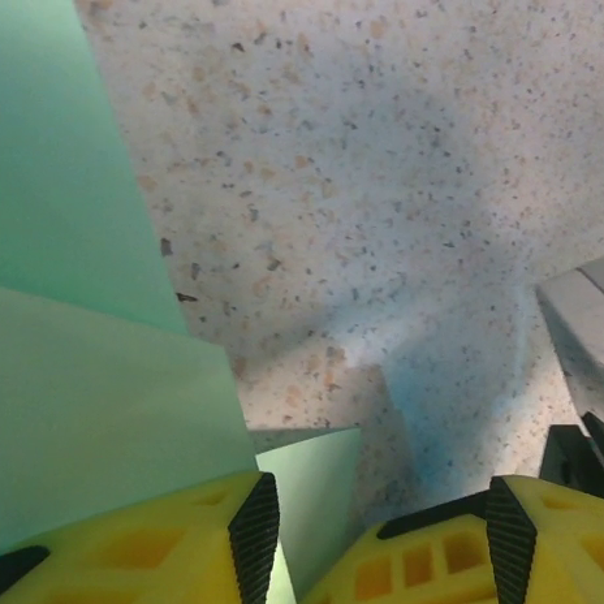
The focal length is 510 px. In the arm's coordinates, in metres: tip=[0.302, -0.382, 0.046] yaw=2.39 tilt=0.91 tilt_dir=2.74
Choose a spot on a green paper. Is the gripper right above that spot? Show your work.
Green paper: at (64, 391)
Going straight down, the gripper lands at: (268, 444)
Gap right in the picture ≈ -0.042 m
Gap up in the picture ≈ 0.026 m
Picture right, in the arm's axes = (cos(yaw), sin(yaw)) = (cos(2.39), sin(2.39)) = (-0.731, 0.683)
Picture up, in the arm's axes = (-sin(yaw), cos(yaw)) = (-0.683, -0.731)
Move = gap right × picture right + gap up × picture up = -0.042 × (-0.731, 0.683) + 0.026 × (-0.683, -0.731) = (0.013, -0.048) m
New position = tip + move = (0.302, -0.382) + (0.013, -0.048) = (0.315, -0.430) m
Length of the move = √(0.013² + (-0.048)²) = 0.050 m
Lined up (within 0.02 m)? 0.050 ≥ 0.02, so no
